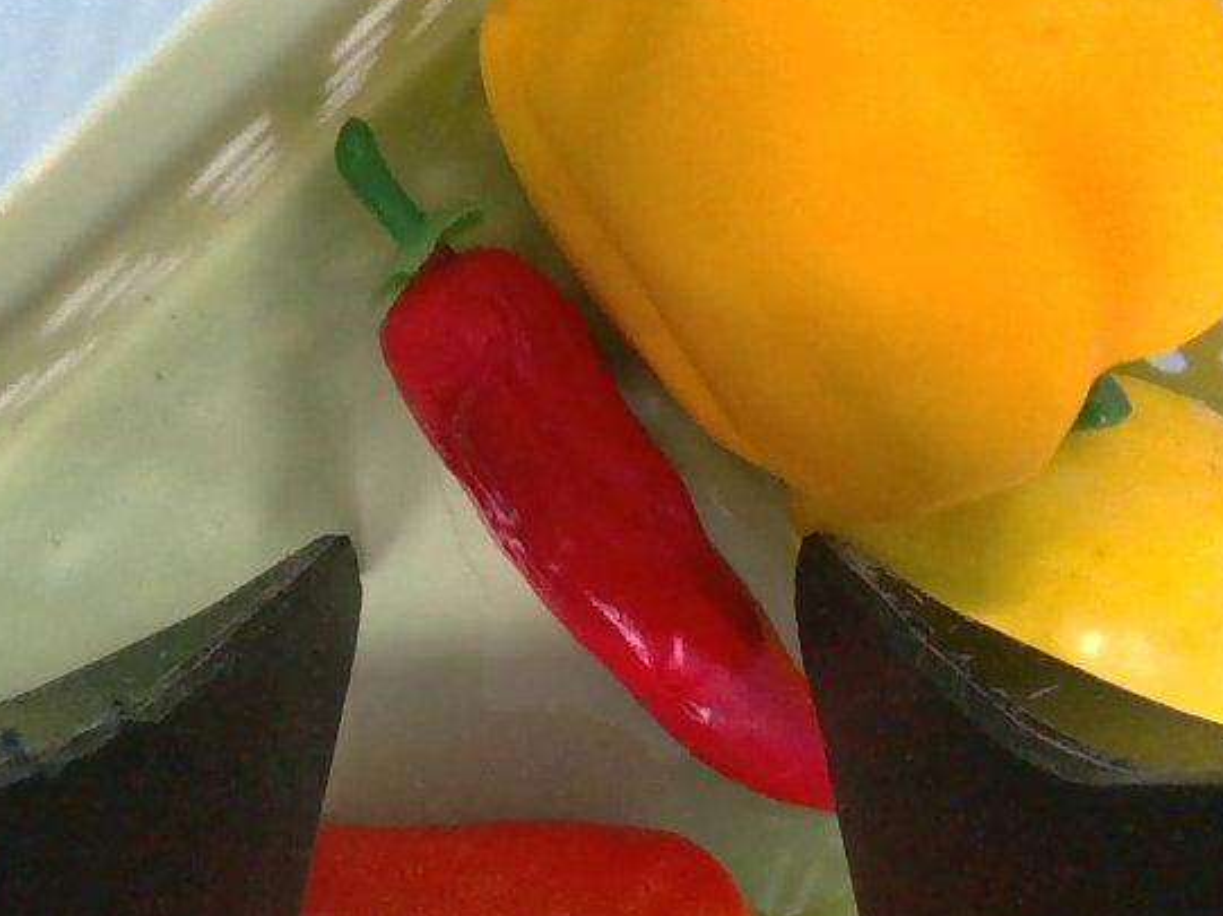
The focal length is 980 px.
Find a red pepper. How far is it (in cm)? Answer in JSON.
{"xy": [552, 458], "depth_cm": 12.5}
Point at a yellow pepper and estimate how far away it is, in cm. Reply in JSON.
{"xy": [878, 118], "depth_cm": 9.0}
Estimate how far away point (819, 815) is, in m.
0.188
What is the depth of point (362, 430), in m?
0.147
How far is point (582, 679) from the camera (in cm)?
16.7
